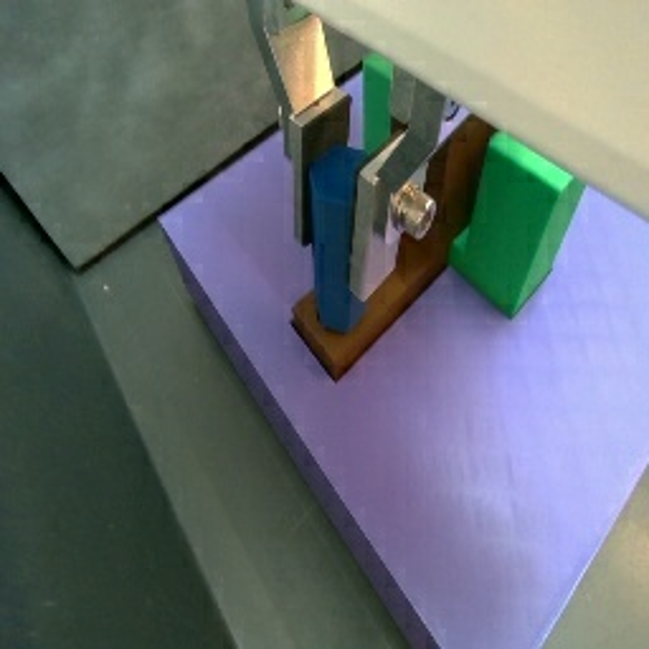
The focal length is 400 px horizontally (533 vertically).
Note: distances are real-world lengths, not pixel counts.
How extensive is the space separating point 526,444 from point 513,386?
1.9 centimetres

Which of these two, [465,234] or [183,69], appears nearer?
[465,234]

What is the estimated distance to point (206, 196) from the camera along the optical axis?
235mm

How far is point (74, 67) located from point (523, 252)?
0.307 metres

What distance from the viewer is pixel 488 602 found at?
13.0cm

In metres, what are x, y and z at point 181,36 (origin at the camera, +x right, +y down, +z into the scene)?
(-0.106, -0.171, 0.309)

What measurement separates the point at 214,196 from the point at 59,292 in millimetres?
116

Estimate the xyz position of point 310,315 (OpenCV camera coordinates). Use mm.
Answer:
(-3, -4, 178)

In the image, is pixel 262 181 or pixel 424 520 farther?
pixel 262 181

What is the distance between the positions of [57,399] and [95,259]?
0.140 m

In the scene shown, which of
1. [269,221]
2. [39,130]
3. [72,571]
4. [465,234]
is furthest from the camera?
[39,130]

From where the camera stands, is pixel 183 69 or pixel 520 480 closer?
pixel 520 480

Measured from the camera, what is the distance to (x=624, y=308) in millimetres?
175

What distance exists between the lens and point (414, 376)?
0.559 feet

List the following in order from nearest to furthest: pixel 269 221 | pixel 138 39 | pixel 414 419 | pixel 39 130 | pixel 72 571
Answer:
pixel 72 571 < pixel 414 419 < pixel 269 221 < pixel 39 130 < pixel 138 39

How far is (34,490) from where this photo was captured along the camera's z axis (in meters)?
0.138

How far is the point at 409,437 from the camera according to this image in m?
0.158

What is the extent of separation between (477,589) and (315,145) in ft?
0.404

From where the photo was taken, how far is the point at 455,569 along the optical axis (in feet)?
0.445

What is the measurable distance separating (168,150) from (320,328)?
0.209m

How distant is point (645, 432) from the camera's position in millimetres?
150

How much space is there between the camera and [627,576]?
17.5 centimetres

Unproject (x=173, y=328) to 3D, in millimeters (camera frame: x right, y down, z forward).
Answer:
(-95, 1, 262)
